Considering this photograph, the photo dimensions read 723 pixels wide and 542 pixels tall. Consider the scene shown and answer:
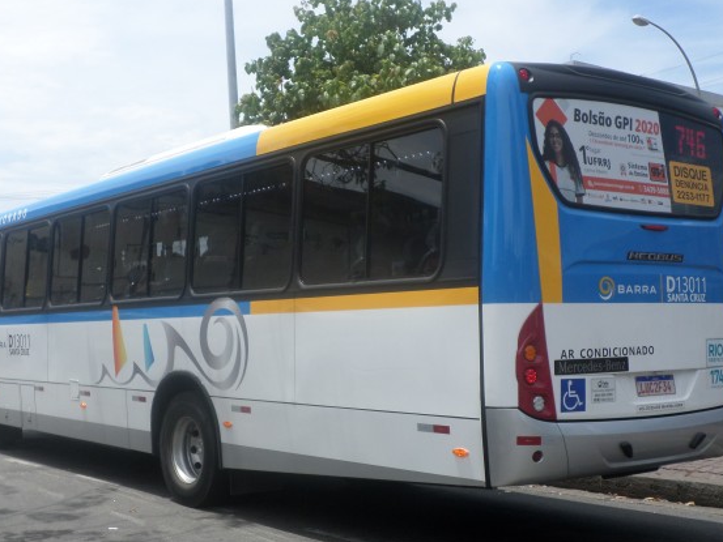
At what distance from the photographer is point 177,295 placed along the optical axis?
31.2ft

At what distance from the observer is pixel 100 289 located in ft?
35.6

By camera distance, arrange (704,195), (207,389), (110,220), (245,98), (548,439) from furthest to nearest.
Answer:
(245,98) → (110,220) → (207,389) → (704,195) → (548,439)

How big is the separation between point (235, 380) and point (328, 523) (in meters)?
1.44

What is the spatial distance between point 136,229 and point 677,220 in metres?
5.40

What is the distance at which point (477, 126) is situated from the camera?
21.7 feet

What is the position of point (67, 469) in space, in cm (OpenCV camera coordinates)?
(-341, 230, 1185)

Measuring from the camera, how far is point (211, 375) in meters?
8.93

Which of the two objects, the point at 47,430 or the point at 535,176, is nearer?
the point at 535,176

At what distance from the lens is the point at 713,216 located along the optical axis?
7.62m

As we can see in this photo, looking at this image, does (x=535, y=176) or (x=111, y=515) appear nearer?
(x=535, y=176)

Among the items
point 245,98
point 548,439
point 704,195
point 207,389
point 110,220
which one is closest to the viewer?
point 548,439

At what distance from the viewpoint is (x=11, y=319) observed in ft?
42.0

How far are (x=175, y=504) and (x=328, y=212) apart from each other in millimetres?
3416

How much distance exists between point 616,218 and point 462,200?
1083 mm

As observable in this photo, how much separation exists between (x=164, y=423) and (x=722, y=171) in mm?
5375

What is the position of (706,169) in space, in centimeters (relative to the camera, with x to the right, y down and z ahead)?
(256, -76, 769)

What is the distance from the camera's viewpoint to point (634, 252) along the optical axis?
695cm

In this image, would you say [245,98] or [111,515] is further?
[245,98]

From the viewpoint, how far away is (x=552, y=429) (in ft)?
20.8

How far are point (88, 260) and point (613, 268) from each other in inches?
250

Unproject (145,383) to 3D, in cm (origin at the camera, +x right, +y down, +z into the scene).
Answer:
(-208, 108, 988)

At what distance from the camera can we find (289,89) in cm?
1680
